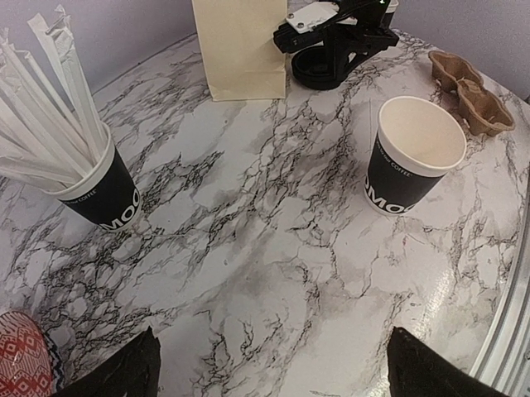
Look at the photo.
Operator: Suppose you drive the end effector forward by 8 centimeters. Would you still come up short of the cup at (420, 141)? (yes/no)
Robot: Yes
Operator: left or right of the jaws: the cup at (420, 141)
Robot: Hmm, right.
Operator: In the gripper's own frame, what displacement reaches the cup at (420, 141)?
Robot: It's 15.2 centimeters right, 4.0 centimeters up and 19.6 centimeters forward.
